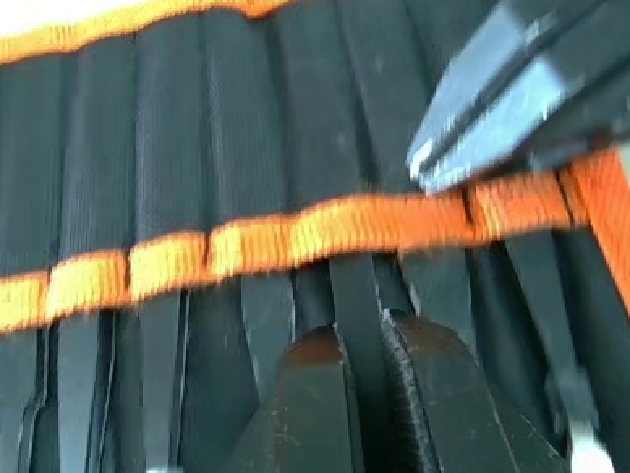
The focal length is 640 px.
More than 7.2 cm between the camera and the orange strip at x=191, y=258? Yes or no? Yes.
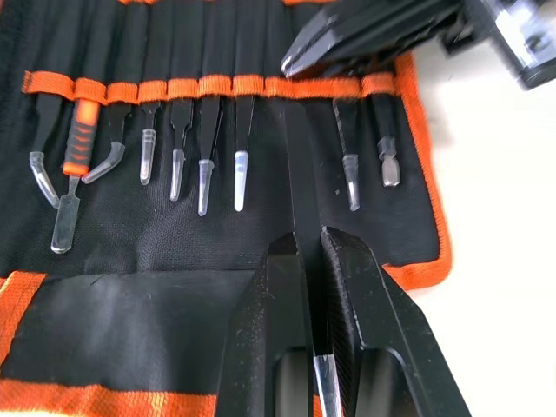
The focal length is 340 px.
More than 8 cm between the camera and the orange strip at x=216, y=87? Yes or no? Yes.
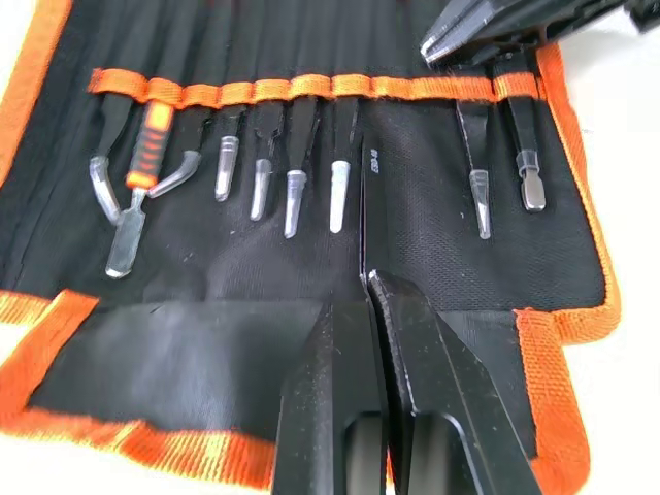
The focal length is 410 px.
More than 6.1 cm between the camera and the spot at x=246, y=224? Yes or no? Yes.
